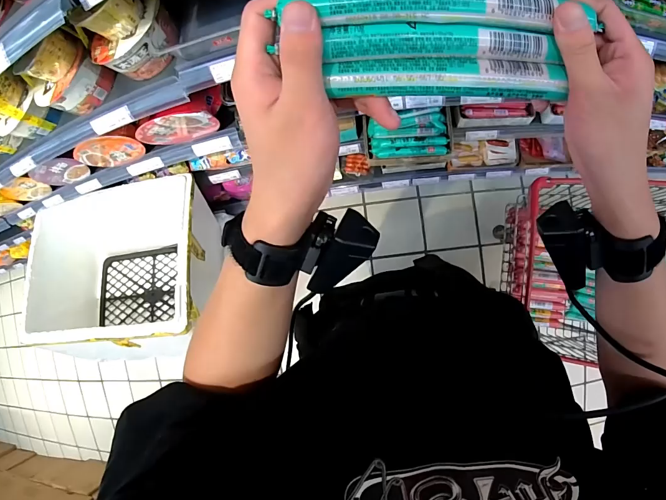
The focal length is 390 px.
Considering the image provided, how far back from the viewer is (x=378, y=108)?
209 millimetres

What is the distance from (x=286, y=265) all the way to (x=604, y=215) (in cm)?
21.8

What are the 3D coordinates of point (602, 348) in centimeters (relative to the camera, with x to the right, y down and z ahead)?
(24.4, 8.6, 28.0)

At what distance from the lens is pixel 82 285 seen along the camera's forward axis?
132.0 centimetres

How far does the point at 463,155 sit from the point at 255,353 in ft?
3.71

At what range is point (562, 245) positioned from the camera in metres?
0.23

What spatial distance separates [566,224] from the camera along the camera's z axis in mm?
224

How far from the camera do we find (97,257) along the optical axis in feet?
4.40

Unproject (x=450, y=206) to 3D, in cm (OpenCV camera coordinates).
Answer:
(44.4, -17.1, 142.5)

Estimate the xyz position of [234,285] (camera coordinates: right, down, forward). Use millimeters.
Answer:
(-72, 25, 274)

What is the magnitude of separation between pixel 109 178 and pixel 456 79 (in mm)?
1021

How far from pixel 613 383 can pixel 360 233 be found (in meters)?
0.28

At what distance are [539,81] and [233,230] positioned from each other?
0.695ft

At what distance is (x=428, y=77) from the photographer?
187mm

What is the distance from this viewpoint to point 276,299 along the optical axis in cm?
28.4

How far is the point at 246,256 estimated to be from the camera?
0.816ft

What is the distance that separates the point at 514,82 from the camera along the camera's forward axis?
17.9 cm

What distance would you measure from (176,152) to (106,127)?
0.26 meters
